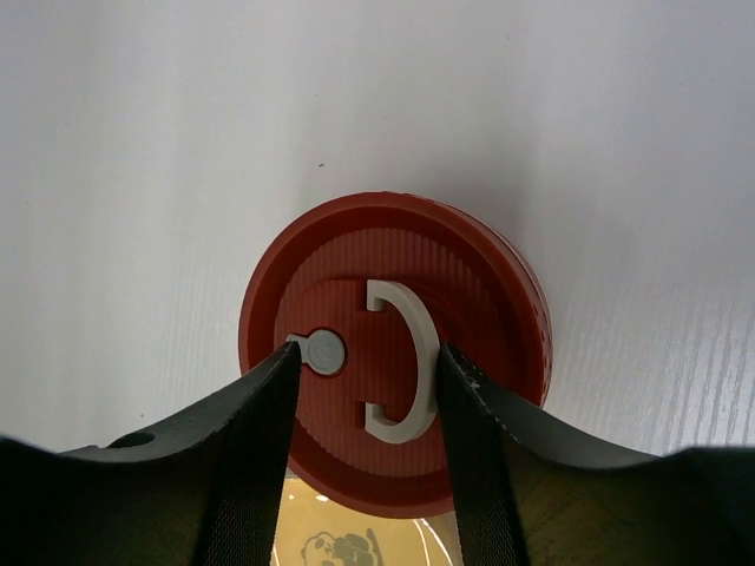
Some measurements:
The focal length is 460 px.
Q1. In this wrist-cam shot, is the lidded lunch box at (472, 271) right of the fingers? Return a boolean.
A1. true

